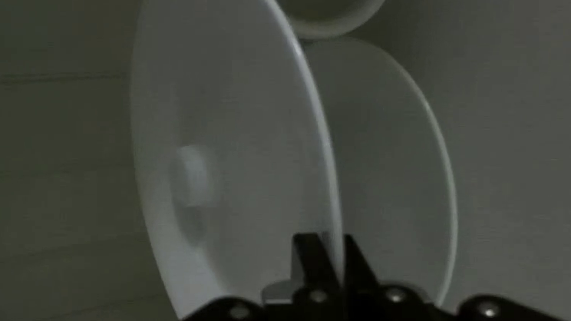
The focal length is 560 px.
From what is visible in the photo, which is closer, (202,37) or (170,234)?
(202,37)

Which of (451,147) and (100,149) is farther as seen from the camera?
(100,149)

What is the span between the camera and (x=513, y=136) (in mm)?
239

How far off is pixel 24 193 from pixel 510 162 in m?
0.30

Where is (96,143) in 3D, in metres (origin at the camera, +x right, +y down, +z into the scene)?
(-0.136, -0.013, 0.395)

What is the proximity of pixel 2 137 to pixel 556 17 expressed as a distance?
12.64 inches

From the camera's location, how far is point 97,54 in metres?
0.39

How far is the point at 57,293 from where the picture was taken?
39.5cm

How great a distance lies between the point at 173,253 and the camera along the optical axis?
0.840 ft

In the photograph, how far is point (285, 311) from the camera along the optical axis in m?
0.13

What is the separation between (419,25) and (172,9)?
0.403 ft

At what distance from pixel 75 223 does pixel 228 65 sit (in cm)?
25.0

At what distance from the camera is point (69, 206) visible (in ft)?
1.28

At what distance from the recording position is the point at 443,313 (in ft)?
0.42

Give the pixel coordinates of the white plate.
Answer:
[226,93]

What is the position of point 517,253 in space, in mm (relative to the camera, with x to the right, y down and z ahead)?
(94, 38, 239)

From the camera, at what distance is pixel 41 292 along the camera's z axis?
1.278 ft

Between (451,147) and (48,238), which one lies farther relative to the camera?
(48,238)
